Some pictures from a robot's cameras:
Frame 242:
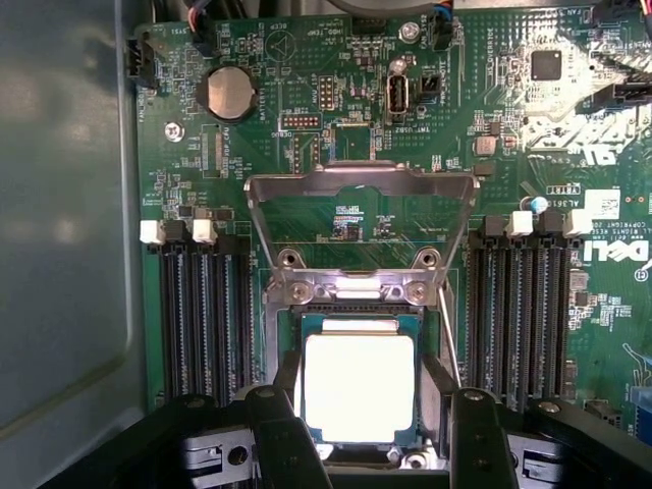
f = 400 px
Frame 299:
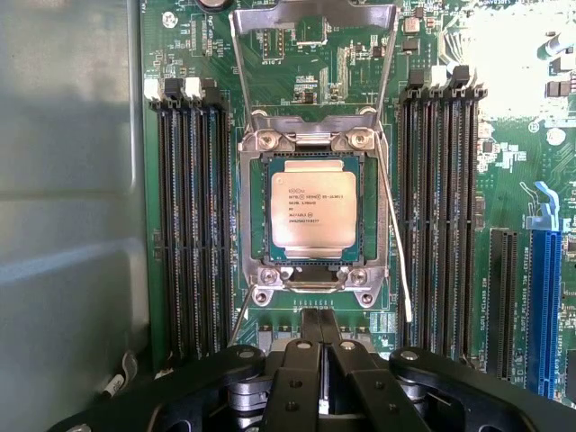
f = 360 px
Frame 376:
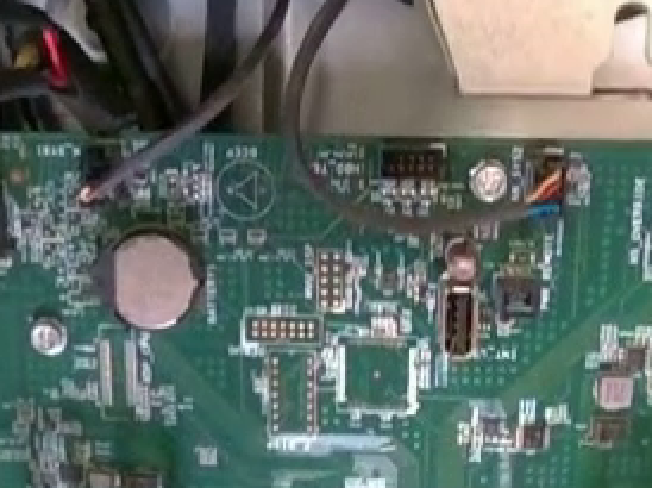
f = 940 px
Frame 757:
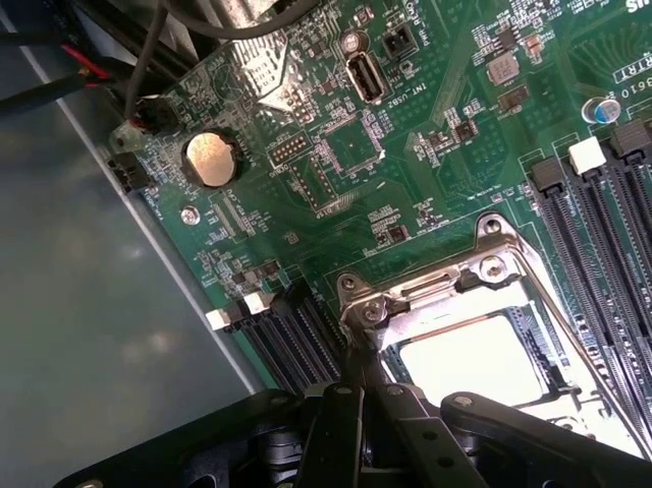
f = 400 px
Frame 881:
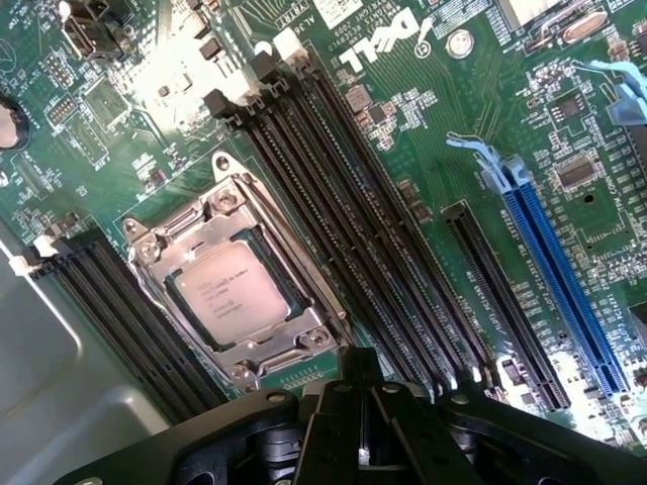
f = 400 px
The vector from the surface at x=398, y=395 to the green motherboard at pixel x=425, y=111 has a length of 9.0 cm.
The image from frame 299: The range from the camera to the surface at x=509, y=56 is 17.2 cm.
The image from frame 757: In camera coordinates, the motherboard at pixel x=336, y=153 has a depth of 13.8 cm.
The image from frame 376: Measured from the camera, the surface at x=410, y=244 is 19.7 cm away.
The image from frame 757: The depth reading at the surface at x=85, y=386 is 12.1 cm.
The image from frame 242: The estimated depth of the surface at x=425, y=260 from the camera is 15.9 cm.
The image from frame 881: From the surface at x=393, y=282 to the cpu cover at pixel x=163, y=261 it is 9.8 cm.
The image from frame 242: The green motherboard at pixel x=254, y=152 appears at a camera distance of 16.1 cm.
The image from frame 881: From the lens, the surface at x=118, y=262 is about 18.2 cm away.
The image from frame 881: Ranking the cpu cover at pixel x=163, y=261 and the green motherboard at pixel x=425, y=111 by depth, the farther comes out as the cpu cover.
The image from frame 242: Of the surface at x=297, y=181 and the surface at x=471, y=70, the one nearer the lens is the surface at x=297, y=181.
